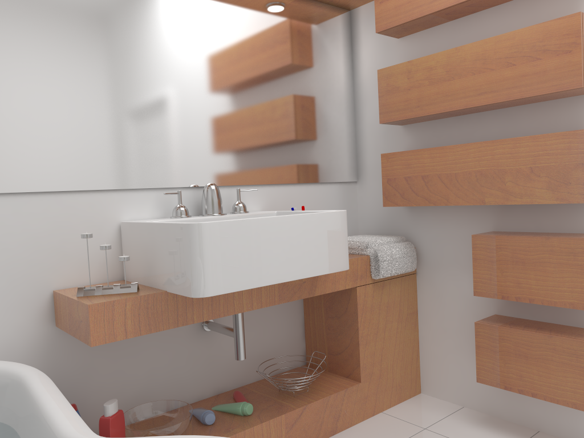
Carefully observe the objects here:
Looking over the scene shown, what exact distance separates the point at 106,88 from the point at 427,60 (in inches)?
50.2

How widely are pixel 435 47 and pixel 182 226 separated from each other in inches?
57.6

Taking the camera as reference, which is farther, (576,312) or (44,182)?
(576,312)

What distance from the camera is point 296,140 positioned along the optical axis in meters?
2.39

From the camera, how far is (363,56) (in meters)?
2.58

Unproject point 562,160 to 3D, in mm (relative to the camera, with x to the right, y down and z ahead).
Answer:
(921, -199, 1724)

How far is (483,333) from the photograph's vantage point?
78.4 inches

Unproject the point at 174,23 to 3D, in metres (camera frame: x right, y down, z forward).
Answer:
(-0.46, -0.77, 1.98)

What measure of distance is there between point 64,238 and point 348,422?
1.35 meters

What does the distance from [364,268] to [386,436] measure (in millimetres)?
681

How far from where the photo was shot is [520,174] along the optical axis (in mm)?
1836

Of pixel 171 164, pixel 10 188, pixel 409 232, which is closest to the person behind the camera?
pixel 10 188

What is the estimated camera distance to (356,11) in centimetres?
259

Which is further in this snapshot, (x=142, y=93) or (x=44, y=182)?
(x=142, y=93)

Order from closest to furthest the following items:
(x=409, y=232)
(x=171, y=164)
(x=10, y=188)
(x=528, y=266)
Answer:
(x=10, y=188)
(x=528, y=266)
(x=171, y=164)
(x=409, y=232)

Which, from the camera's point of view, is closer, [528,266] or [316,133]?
[528,266]

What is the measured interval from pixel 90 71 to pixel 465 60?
140cm

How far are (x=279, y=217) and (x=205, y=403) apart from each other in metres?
0.90

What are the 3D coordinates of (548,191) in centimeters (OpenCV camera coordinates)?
(90, -9, 176)

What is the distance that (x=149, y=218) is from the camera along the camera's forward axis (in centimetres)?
193

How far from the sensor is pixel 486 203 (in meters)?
1.95

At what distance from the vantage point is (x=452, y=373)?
7.56ft

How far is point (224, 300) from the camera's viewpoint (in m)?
1.73
